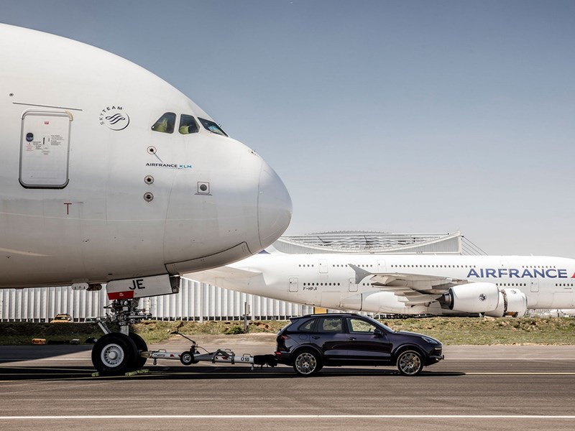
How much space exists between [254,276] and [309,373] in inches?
991

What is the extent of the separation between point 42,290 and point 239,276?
21.1 m

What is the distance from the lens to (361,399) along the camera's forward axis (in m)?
11.1

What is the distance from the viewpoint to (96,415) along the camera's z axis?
30.3 ft

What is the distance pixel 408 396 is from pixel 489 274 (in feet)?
105

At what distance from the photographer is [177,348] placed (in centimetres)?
2536

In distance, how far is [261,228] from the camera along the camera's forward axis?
1325 centimetres

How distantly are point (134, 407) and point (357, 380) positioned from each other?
5.83 metres

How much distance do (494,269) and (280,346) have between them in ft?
95.6

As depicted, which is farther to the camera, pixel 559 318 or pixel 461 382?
pixel 559 318

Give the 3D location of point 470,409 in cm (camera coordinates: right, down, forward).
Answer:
(283, 300, 998)

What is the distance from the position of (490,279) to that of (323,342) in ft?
94.1

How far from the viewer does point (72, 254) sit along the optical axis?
12.9 metres

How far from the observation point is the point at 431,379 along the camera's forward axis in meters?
14.3

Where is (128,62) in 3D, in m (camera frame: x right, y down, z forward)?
(-3.45, -3.31, 13.97)

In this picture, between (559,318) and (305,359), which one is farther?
(559,318)

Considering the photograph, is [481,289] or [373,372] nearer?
[373,372]

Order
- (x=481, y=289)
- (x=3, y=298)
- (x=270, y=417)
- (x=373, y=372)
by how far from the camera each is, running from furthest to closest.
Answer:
(x=3, y=298) > (x=481, y=289) > (x=373, y=372) > (x=270, y=417)

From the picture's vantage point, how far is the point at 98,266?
13.2 meters

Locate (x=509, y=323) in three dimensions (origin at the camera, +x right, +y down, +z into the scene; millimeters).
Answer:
(12608, 6151, 36688)

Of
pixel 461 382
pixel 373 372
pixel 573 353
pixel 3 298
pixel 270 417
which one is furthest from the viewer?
pixel 3 298

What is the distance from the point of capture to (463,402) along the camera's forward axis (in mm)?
10688

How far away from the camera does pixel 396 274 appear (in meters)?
36.9
